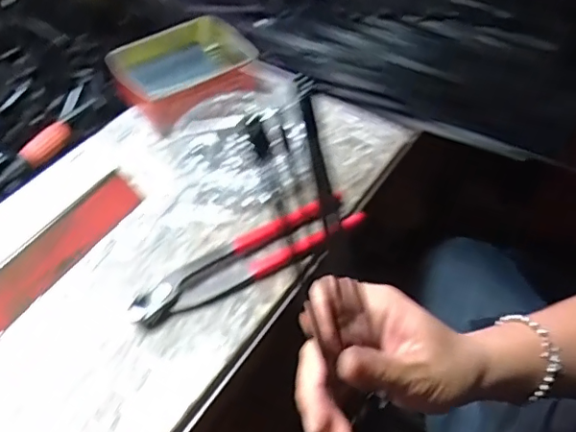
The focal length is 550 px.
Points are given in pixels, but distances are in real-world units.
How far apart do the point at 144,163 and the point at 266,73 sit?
0.160 m

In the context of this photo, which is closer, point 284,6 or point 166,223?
point 166,223

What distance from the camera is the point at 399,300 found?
0.323 metres

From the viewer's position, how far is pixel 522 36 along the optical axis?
60.3cm

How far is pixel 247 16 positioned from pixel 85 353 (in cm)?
40.9

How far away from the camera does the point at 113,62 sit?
541mm

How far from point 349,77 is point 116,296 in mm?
322

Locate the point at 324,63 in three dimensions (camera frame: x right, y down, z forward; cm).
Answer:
(3.8, -16.1, 58.2)

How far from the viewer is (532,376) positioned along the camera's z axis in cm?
33.8

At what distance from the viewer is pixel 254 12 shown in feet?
2.029

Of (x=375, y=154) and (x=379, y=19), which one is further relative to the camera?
(x=379, y=19)

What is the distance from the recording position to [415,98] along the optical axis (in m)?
0.564

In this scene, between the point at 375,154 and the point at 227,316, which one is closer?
the point at 227,316

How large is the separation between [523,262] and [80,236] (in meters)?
0.955

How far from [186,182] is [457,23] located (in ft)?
1.162

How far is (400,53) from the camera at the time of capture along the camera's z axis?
1.898 ft

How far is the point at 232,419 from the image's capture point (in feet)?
2.842

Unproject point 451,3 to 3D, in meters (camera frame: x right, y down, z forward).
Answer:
(0.184, -0.239, 0.617)

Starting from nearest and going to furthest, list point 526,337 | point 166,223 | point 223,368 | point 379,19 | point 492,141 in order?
1. point 526,337
2. point 223,368
3. point 166,223
4. point 492,141
5. point 379,19

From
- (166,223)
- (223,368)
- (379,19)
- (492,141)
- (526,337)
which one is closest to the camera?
(526,337)

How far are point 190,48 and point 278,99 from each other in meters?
0.133

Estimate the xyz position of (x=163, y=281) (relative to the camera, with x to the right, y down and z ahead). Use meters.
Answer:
(-0.094, 0.050, 0.418)

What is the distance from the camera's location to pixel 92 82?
1.865ft
